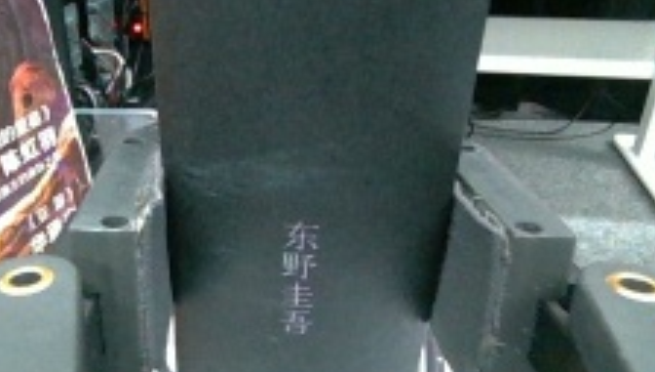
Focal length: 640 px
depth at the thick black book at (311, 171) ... 0.083m
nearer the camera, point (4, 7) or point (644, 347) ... point (644, 347)
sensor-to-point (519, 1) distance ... 1.752m
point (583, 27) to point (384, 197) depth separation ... 1.662m
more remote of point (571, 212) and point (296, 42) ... point (571, 212)
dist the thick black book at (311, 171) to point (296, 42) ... 0.017m
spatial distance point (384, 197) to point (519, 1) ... 1.807m
